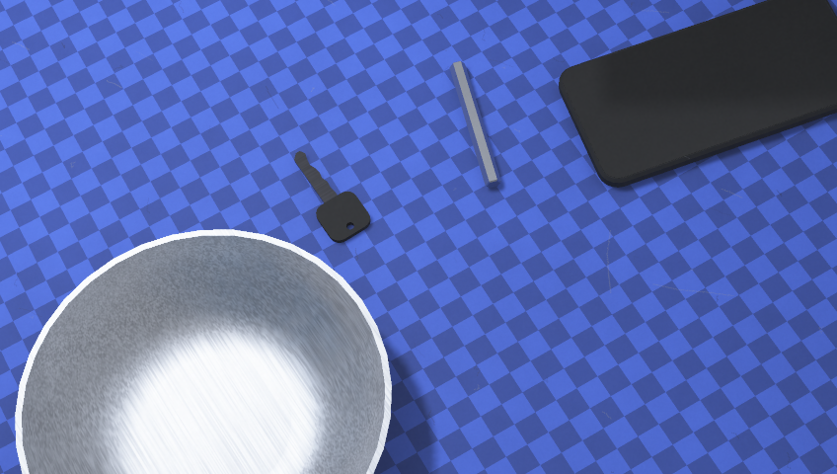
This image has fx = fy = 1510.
- How much distance separates the camera from the spot at [787, 107]?
a. 773mm b. 1219mm
- a
- Is the camera more than 1000mm away from the key at pixel [335, 205]?
a. Yes b. No
- b
- What is the distance between the camera and the spot at [290, 420]?
a. 722mm b. 1068mm
- a
- Estimate depth: the spot at [370, 358].
a. 704mm b. 988mm
- a
- Say the depth of the spot at [83, 112].
a. 807mm b. 5276mm c. 2822mm d. 1509mm
- a
- What is the distance between the camera and the spot at [641, 133]?
a. 772mm b. 1527mm
- a
